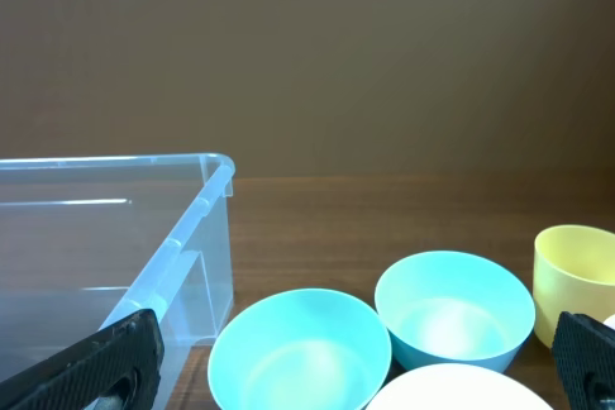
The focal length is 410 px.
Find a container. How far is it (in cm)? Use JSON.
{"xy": [103, 244], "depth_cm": 36.9}
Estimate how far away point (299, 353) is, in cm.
31.9
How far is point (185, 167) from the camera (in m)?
0.338
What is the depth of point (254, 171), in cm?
63.2
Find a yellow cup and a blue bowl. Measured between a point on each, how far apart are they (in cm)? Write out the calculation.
Yellow cup: at (592, 266), depth ≈ 33.8 cm
Blue bowl: at (300, 357), depth ≈ 31.7 cm
Offset across the image ≈ 24.7 cm
Depth offset = 33.8 - 31.7 = 2.1 cm
Distance = sqrt(offset across the image^2 + depth offset^2) = sqrt(24.7^2 + 2.1^2) = 24.8 cm
